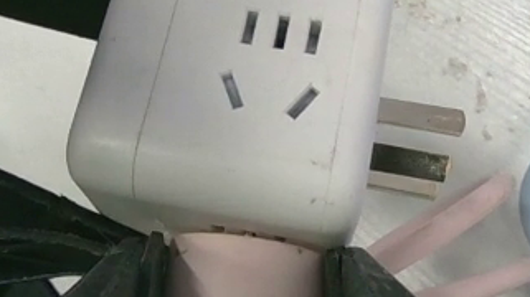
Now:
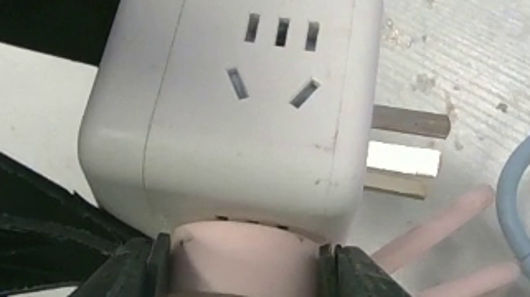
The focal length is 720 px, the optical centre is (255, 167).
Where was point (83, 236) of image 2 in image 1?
[71, 240]
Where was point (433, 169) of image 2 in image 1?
moved
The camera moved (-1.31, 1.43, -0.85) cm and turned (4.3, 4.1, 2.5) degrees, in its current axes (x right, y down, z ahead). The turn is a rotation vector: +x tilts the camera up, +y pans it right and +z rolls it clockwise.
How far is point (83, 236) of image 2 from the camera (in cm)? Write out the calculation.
Match in image 1: (71, 240)
Lens distortion: small
Corrected for the turn = (71, 240) rotated by (-4.3, -4.1, -2.5) degrees = (17, 307)
Shift in y = 307 - 236 = 71 px
Pixels from centre = 307 - 167 = 140 px
Depth = (focal length * move down - pixels from centre * move ahead) / shift = (720 * 1.43 - 140 * (-0.85)) / 71 = (1029.6 - (-119)) / 71 = 1148.6 / 71 = 16.2 cm
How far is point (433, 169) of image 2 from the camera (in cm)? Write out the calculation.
Match in image 1: it moved, so can't triangulate
Depth ~ 18.1 cm
